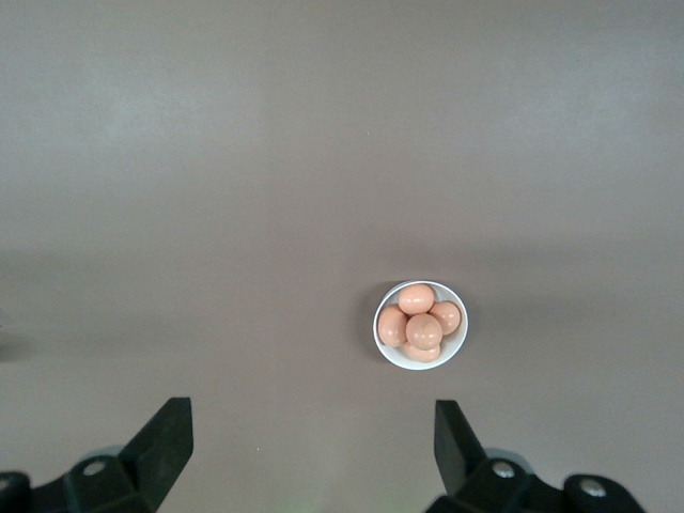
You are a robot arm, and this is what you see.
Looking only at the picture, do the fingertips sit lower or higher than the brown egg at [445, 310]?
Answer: lower
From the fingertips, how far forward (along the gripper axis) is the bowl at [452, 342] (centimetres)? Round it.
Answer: 35 centimetres
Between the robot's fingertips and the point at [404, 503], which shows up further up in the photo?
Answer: the robot's fingertips
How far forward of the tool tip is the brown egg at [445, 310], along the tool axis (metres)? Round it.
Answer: 0.35 metres
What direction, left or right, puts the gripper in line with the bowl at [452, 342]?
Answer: right
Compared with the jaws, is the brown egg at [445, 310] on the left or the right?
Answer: right
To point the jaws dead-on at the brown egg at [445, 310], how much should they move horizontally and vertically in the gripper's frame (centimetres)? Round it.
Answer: 14 centimetres to the right / 5 centimetres down
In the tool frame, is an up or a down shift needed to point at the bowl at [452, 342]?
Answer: down
